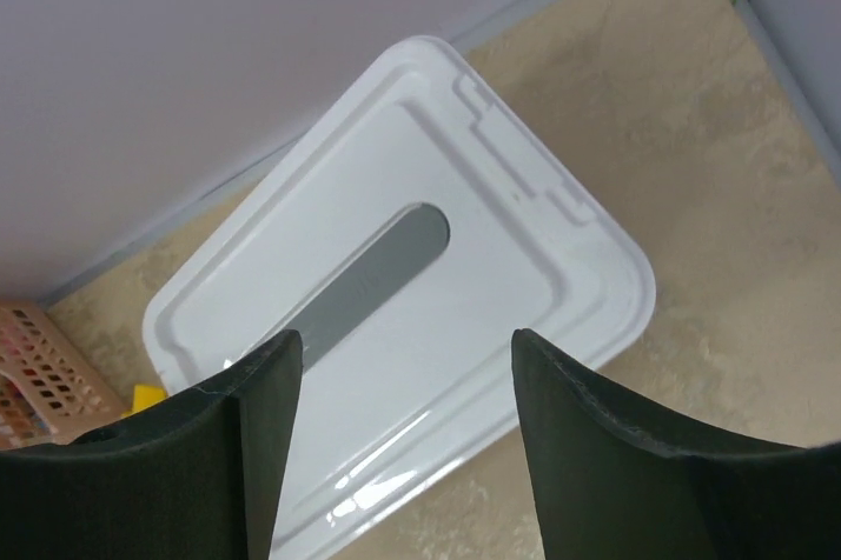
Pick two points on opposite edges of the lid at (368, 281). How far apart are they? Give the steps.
Real size ~ 20.4 cm
Edges: (282, 162), (486, 444)
Size in pixels = sqrt((486 - 282)**2 + (444 - 162)**2) = 348 px
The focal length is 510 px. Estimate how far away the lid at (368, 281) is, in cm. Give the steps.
Distance from the camera = focal length * real size / size in pixels = 510 * 20.4 / 348 = 29.9 cm
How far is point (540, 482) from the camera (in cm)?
11.6
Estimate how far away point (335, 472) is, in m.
0.285
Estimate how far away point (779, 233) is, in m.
0.339
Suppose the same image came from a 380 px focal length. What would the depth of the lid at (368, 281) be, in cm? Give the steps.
Distance from the camera = focal length * real size / size in pixels = 380 * 20.4 / 348 = 22.3 cm
